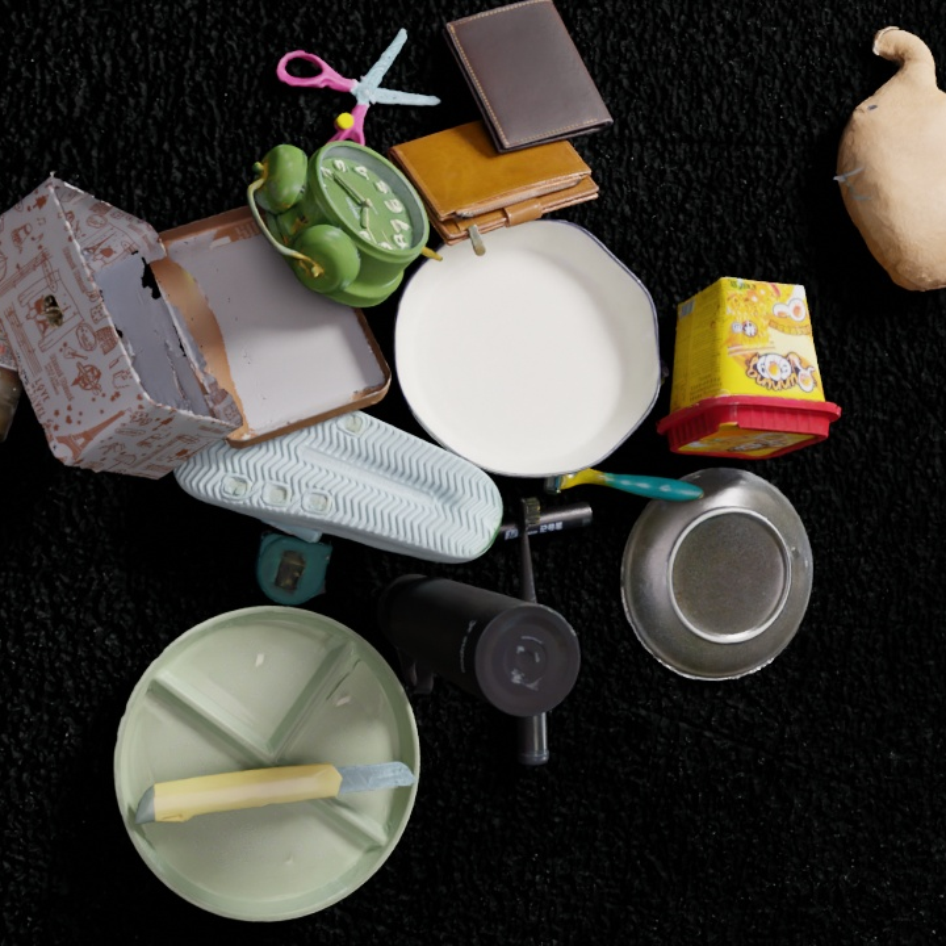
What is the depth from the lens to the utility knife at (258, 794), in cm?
87.7
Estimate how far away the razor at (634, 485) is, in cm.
97.6
